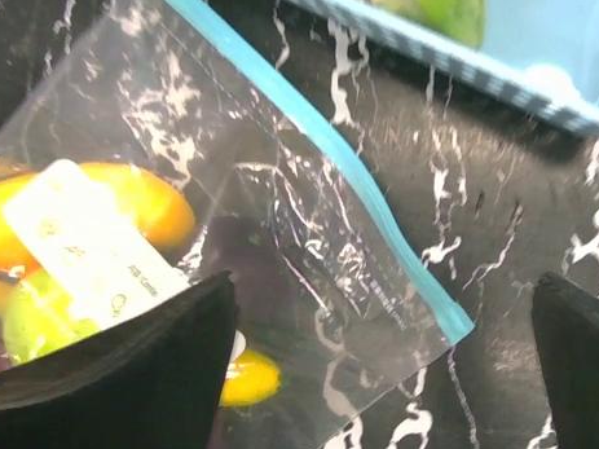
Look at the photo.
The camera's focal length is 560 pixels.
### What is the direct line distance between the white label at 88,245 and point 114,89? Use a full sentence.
A string stretched from the white label at 88,245 to point 114,89 would measure 0.126 meters.

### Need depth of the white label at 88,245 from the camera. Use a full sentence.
The estimated depth of the white label at 88,245 from the camera is 0.270 meters.

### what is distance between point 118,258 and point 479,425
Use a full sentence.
Taking depth into account, point 118,258 and point 479,425 are 0.212 meters apart.

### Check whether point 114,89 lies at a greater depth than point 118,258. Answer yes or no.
Yes.

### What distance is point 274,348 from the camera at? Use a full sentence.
The camera sees point 274,348 at a depth of 0.338 meters.

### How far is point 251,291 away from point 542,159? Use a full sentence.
The distance of point 251,291 from point 542,159 is about 0.184 meters.

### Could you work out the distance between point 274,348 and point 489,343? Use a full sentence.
The vector from point 274,348 to point 489,343 has a length of 0.125 meters.

